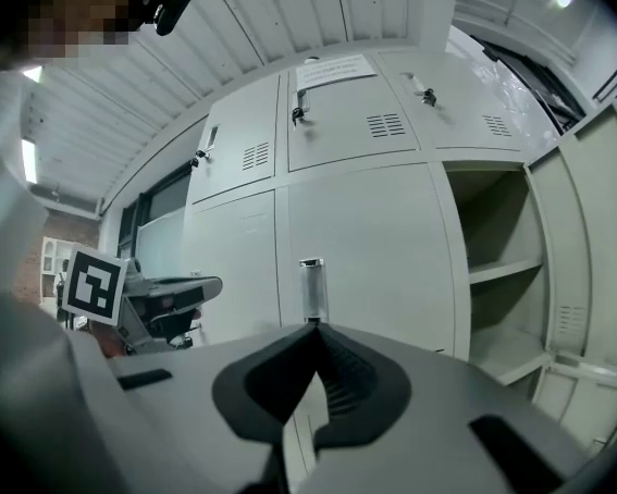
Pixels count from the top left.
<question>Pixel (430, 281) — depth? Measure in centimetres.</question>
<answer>21.6 centimetres, roughly.</answer>
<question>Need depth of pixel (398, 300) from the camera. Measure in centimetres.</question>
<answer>The camera is 22.6 centimetres from pixel (398, 300).</answer>
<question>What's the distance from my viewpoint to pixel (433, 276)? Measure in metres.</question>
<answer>It's about 0.215 metres away.</answer>
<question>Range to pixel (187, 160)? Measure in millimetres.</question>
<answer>Around 1726 millimetres.</answer>
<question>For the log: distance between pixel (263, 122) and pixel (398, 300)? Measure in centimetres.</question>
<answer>Approximately 49.8 centimetres.</answer>
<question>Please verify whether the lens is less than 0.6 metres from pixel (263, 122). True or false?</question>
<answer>True</answer>
